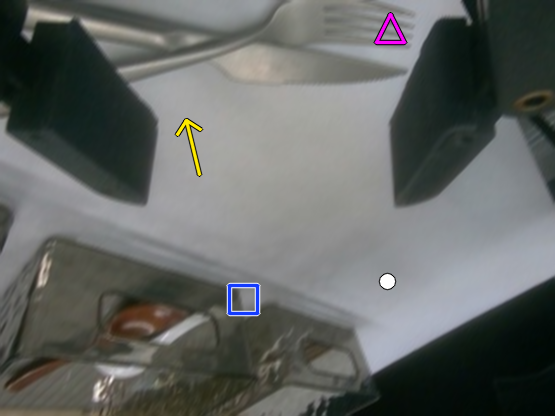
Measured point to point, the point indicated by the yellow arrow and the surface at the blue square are 7.3 inches apart.
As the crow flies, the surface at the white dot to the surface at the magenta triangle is 10.0 inches.
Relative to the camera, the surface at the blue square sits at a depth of 13.3 inches.
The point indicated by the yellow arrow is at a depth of 8.0 inches.
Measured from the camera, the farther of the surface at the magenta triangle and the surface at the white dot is the surface at the white dot.
